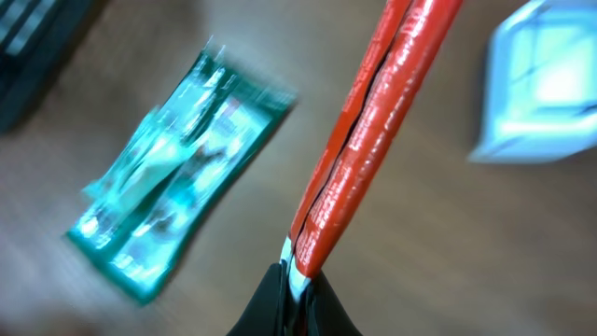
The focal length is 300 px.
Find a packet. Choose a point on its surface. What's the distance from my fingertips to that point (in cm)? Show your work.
Where the fingertips would meet: pixel (294, 278), depth ~ 9.5 cm
Packet: pixel (254, 108), depth ~ 35.5 cm
Ahead = object depth - fingertip depth = 35.5 - 9.5 = 26.0 cm
Right of the fingertips ~ -4.8 cm
Down from the fingertips ~ -10.4 cm
Straight-line distance = sqrt(ahead**2 + right**2 + down**2) = sqrt(26.0**2 + (-4.8)**2 + (-10.4)**2) = 28.4 cm
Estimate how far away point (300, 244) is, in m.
0.078
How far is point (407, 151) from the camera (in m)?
0.328
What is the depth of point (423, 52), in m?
0.062
